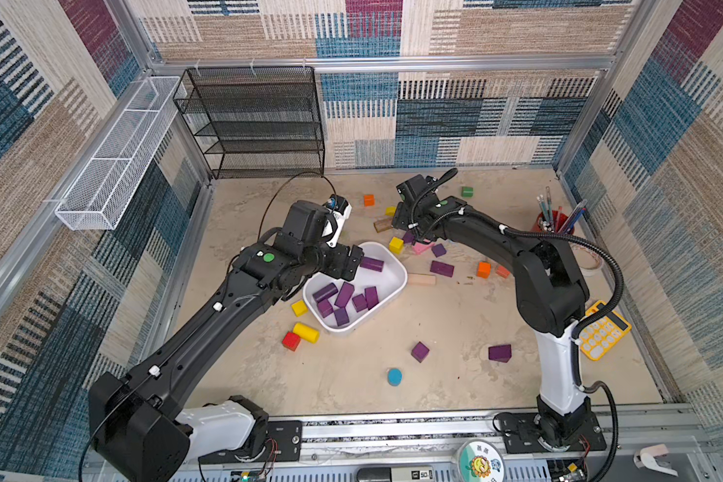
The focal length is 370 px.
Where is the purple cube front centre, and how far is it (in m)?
(420, 351), 0.845 m
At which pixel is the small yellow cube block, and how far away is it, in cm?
(299, 309), 91.3 cm
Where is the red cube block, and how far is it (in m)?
(291, 340), 0.871 m
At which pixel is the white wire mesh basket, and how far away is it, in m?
(103, 190), 0.726 m
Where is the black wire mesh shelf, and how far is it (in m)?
(231, 110), 1.080 m
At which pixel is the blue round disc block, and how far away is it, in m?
(394, 376), 0.805 m
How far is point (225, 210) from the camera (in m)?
1.134
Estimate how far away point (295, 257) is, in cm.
57.7
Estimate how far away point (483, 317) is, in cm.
91.3
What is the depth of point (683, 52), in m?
0.775
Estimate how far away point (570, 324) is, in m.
0.578
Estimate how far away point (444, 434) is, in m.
0.773
